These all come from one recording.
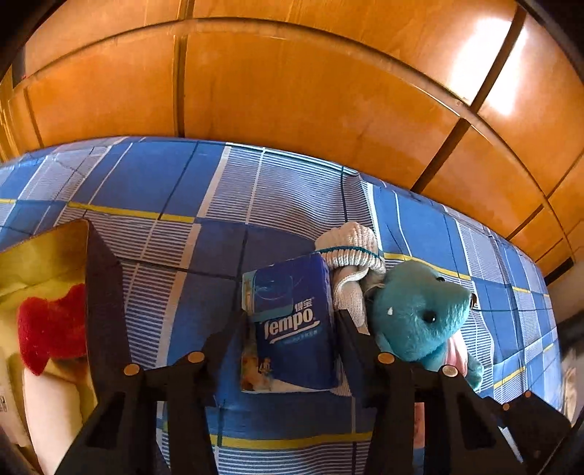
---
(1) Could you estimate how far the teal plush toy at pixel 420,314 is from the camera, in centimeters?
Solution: 11.7
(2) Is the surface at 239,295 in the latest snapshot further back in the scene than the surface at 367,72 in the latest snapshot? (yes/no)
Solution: no
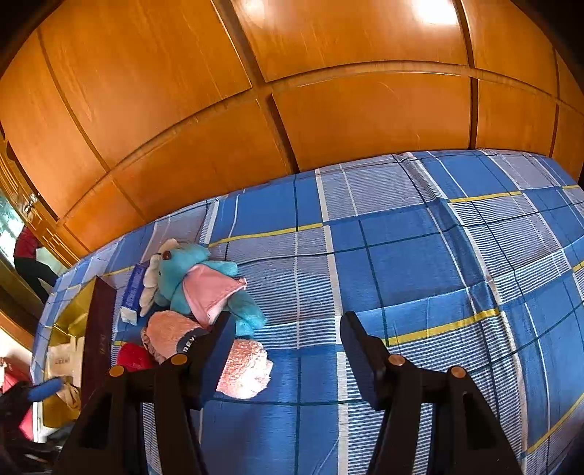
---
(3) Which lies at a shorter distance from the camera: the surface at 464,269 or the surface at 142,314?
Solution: surface at 464,269
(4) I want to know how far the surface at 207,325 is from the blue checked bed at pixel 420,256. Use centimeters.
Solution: 22.6
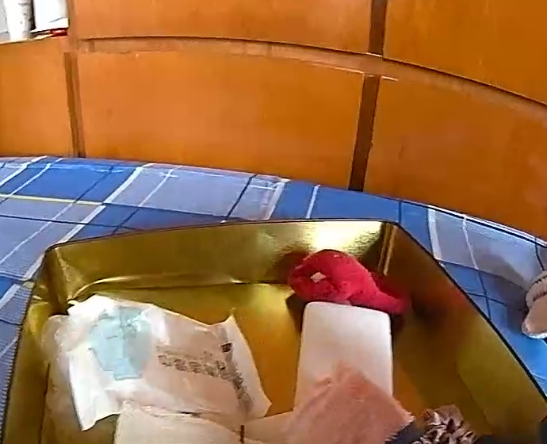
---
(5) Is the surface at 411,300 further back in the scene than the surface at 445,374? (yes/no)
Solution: yes
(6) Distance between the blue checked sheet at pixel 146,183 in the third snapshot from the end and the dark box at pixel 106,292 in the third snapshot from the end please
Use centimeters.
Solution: 12.2
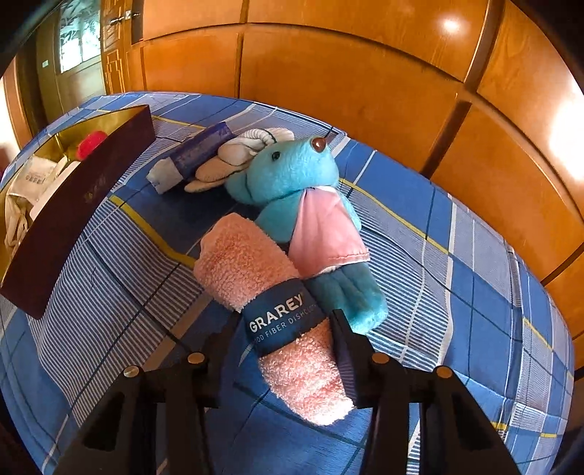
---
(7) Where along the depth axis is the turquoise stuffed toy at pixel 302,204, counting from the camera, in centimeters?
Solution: 13.8
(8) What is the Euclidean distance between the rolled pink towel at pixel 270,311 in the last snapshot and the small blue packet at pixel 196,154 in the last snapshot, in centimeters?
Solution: 13.4
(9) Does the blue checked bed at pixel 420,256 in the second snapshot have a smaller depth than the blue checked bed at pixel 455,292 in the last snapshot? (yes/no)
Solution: no
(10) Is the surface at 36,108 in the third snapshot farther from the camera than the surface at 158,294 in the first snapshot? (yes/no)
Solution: yes
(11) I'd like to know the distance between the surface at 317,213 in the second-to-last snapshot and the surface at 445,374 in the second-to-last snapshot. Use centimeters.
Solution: 23.8
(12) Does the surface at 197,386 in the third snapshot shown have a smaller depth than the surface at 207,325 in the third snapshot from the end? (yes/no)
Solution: no
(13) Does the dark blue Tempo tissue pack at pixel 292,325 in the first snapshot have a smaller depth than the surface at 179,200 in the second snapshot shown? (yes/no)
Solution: yes
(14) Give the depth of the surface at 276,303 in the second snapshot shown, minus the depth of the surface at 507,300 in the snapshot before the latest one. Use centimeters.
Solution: -18.6
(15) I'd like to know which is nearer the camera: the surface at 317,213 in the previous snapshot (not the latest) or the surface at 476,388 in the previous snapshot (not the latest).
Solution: surface at 476,388 in the previous snapshot (not the latest)
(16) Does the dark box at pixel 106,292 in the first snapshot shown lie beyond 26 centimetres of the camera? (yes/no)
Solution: no
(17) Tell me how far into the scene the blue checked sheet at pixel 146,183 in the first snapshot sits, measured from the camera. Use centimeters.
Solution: 18.3
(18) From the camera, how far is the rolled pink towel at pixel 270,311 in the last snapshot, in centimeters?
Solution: 9.8
